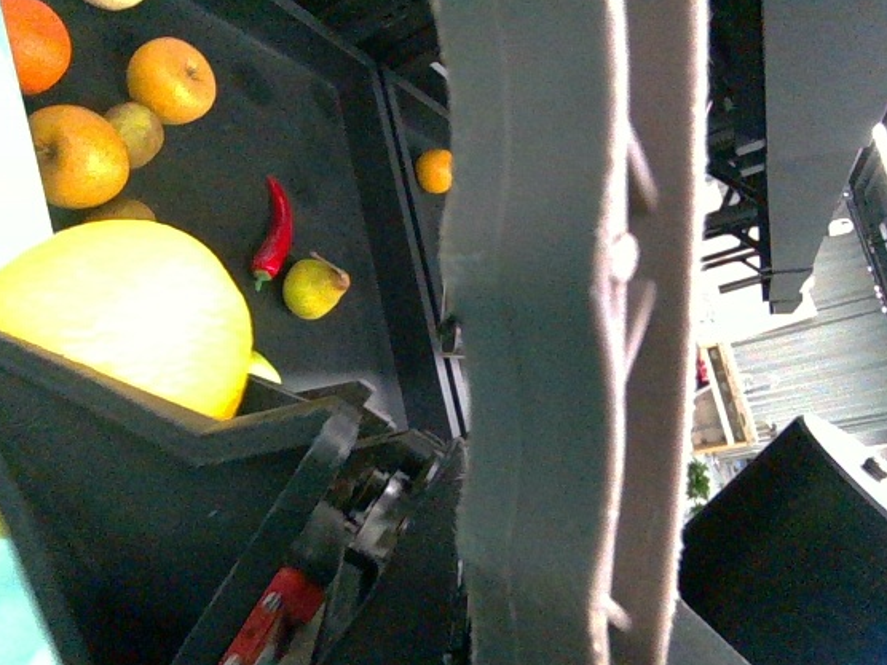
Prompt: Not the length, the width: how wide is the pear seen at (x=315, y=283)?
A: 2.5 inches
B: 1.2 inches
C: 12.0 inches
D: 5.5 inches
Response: A

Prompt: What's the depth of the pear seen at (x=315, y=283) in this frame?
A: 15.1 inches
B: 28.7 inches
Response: B

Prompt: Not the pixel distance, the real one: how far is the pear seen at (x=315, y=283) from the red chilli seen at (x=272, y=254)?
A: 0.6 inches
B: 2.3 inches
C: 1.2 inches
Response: B

